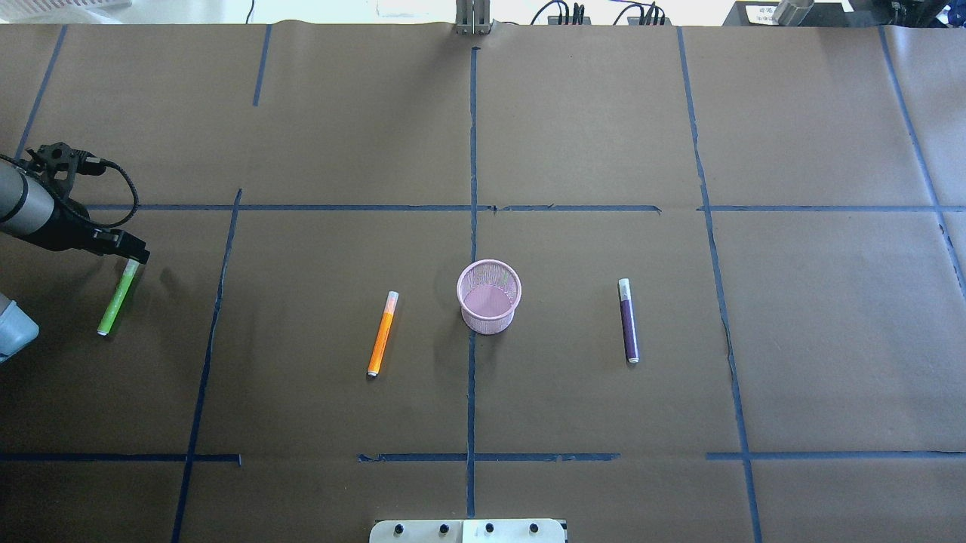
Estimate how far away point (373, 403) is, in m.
0.78
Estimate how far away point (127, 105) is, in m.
0.97
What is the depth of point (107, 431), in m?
0.76
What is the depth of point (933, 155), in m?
0.94
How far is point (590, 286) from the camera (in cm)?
85.5
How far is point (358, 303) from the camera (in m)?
0.84
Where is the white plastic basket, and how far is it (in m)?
(30, 7), 1.129 m
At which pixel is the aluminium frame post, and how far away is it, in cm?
(473, 16), 98.9 cm
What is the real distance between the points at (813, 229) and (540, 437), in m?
0.58
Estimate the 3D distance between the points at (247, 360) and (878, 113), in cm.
118.5
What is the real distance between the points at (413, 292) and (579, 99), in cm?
47.7
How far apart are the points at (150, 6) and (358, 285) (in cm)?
90.3
